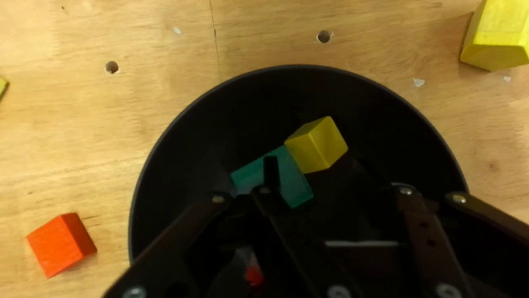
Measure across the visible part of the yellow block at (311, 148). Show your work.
Real span ≈ 3.1 cm
Edges: (294, 160), (339, 132)
Span in the image = √((339 - 294)² + (160 - 132)²) = 53 px
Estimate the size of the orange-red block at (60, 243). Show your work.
Real span ≈ 3.4 cm
Edges: (48, 221), (73, 265)
Span in the image = √((73 - 48)² + (265 - 221)²) = 51 px
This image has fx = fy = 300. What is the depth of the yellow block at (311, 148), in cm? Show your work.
Depth = focal length · real span / span in the image = 300 · 3.1 / 53 = 17.5 cm
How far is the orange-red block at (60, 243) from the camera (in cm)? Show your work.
Depth = focal length · real span / span in the image = 300 · 3.4 / 51 = 20.0 cm
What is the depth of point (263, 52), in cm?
22.5
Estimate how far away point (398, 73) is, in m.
0.22
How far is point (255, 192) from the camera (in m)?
0.12
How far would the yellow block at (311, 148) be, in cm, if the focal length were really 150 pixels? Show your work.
Depth = focal length · real span / span in the image = 150 · 3.1 / 53 = 8.8 cm
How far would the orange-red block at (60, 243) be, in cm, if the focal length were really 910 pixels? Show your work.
Depth = focal length · real span / span in the image = 910 · 3.4 / 51 = 60.7 cm
